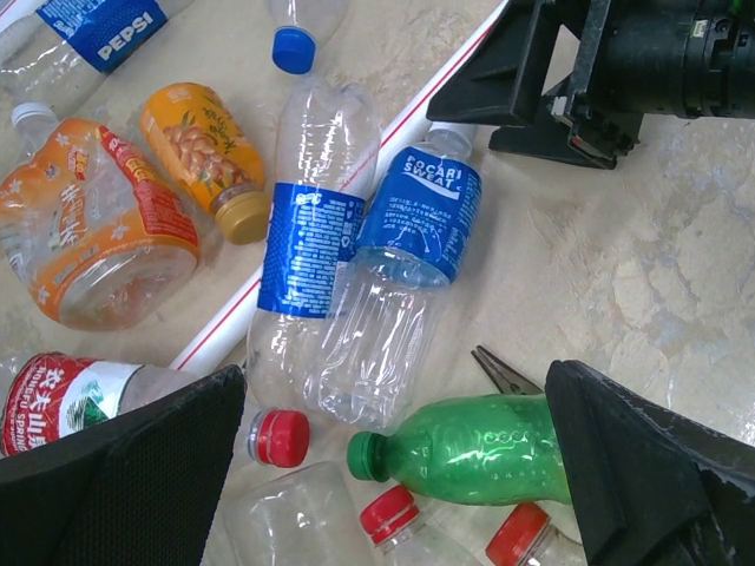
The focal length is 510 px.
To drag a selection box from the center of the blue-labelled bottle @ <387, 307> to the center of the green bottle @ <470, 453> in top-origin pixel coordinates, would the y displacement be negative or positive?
Positive.

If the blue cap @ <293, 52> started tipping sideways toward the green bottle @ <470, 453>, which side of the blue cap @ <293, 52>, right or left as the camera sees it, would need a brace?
Right.

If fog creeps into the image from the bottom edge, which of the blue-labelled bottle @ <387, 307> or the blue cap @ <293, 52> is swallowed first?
The blue-labelled bottle.

